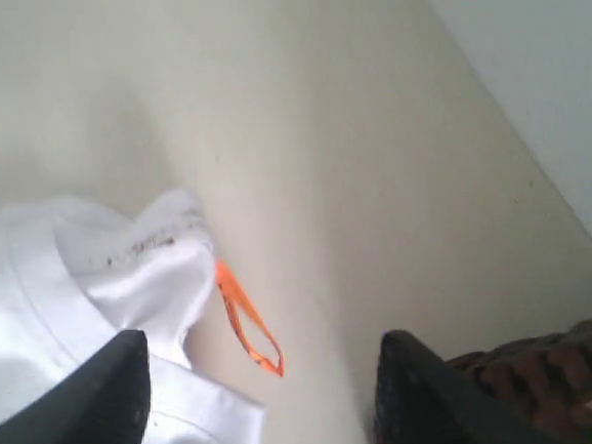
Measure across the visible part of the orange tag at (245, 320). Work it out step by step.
Real size ~ 1.4 cm
Endpoints: (233, 329), (257, 313)
Size in pixels = sqrt((257 - 233)**2 + (329 - 313)**2) = 29 px
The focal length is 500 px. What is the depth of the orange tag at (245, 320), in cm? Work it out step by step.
Depth = focal length * real size / size in pixels = 500 * 1.4 / 29 = 24.1 cm
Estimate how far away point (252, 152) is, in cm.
28.3
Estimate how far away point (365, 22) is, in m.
0.374
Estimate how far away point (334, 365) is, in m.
0.238
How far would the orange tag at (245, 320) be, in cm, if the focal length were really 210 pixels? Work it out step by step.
Depth = focal length * real size / size in pixels = 210 * 1.4 / 29 = 10.1 cm
